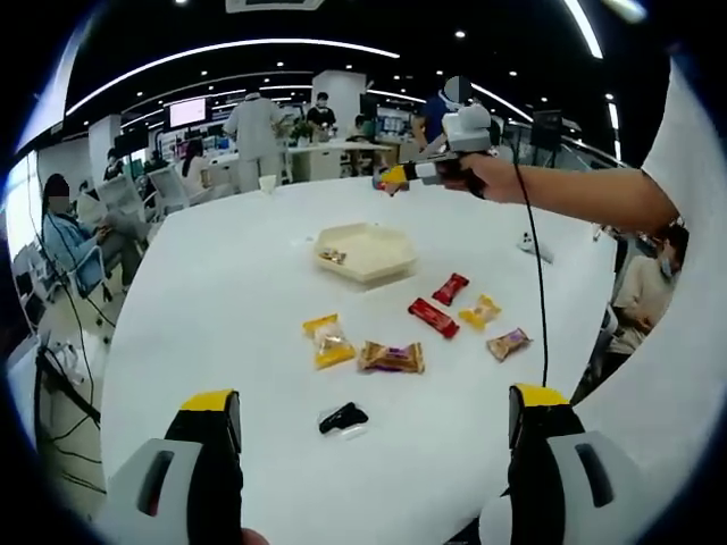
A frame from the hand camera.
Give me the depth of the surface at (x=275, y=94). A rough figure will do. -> 453cm
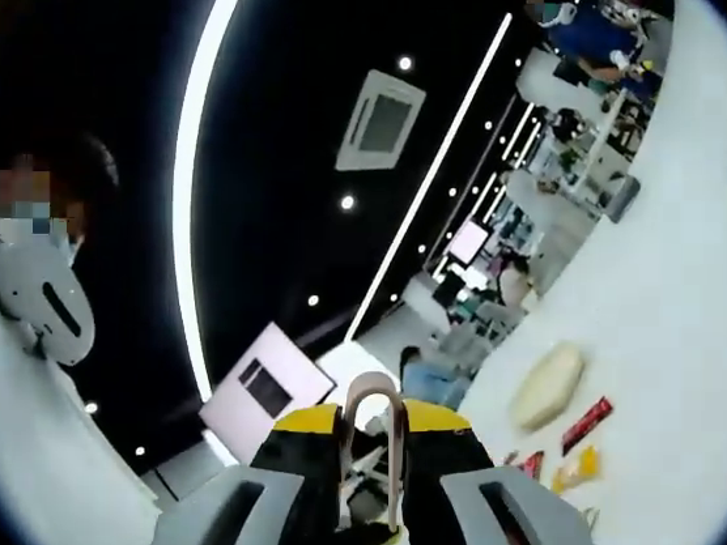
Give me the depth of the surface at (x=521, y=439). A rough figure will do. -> 38cm
